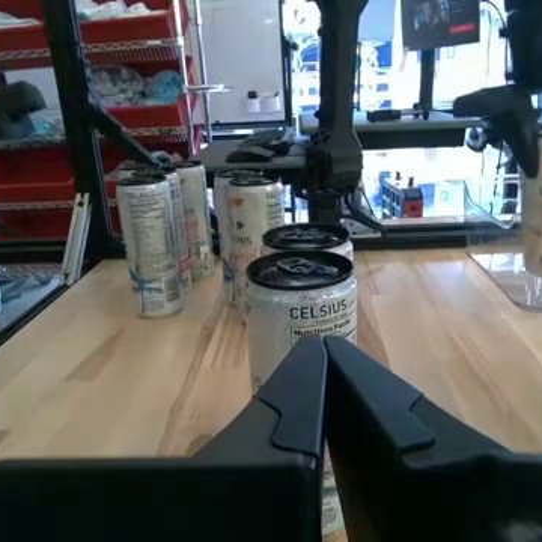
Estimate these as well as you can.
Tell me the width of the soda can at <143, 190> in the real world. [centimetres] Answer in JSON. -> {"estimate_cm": 5.0}
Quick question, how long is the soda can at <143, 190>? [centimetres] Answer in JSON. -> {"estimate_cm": 15.9}
